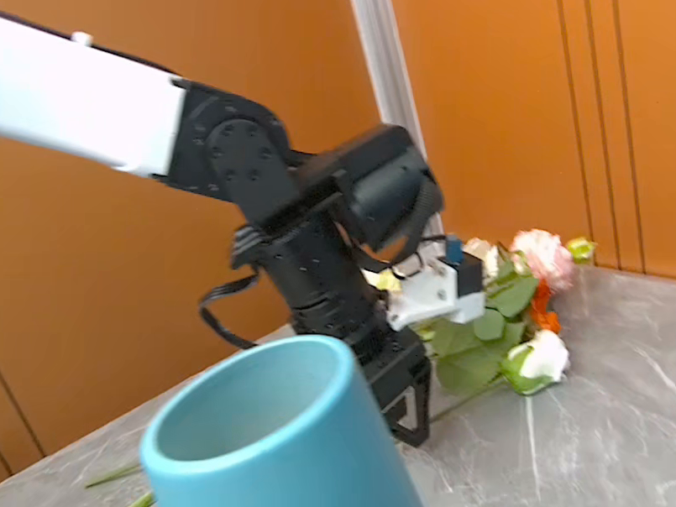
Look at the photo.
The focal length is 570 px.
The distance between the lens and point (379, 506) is 18 centimetres.
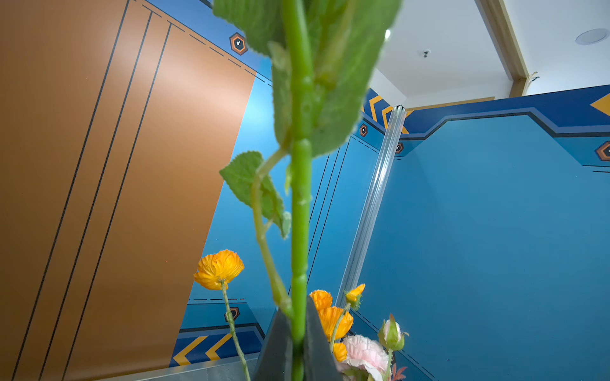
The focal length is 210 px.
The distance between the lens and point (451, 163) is 69 centimetres.
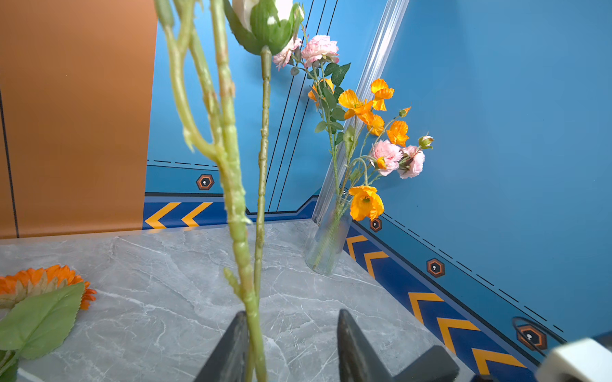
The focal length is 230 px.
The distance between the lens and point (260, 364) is 9 centimetres.
